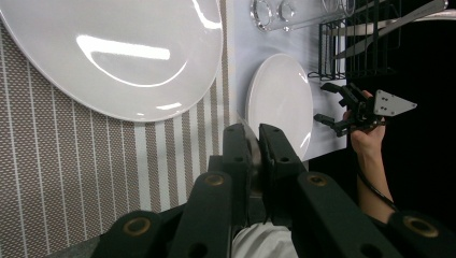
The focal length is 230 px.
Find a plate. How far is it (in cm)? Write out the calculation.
Location: (127, 54)
Edges: (30, 60), (219, 60)
Size in the image = 219 - 30 = 189 px
Real size ≈ 18.0 cm
Depth = focal length · real size / size in the image = 230 · 18.0 / 189 = 21.9 cm
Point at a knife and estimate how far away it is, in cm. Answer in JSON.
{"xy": [408, 18], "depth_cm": 34.8}
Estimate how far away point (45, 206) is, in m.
0.180
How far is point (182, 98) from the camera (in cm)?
25.3
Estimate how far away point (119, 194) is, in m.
0.221
